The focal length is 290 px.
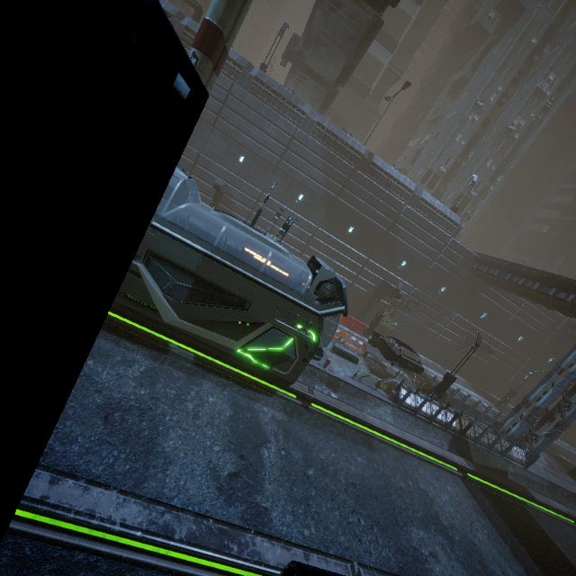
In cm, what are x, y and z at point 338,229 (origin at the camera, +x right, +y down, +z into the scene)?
(483, -560, 2738)

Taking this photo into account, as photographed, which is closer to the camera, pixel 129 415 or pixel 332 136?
pixel 129 415

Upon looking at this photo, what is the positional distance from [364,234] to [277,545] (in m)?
25.2

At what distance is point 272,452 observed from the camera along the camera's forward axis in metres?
9.61

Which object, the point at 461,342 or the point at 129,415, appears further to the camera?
the point at 461,342

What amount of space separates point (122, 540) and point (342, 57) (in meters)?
31.3

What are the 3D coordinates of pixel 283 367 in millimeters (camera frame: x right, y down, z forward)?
(-200, 3211, 11609)

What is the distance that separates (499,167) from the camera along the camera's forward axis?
42094mm

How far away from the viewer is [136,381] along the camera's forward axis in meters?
9.11

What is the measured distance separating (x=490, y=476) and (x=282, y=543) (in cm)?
1482

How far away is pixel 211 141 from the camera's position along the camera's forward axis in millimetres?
24141

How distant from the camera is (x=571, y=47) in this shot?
36.6 m

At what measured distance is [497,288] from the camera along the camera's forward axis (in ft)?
100

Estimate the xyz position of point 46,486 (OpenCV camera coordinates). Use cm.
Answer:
(-426, 350, 508)

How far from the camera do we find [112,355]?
373 inches

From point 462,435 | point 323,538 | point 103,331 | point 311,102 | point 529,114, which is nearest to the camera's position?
point 323,538

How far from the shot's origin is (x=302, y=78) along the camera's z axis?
27984mm

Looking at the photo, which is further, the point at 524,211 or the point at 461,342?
the point at 524,211

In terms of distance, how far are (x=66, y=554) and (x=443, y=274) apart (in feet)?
105

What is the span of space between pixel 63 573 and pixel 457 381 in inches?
1363

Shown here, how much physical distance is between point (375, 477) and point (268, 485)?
17.4 ft

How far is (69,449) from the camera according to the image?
645 cm

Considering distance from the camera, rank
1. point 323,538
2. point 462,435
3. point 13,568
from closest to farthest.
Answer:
point 13,568
point 323,538
point 462,435
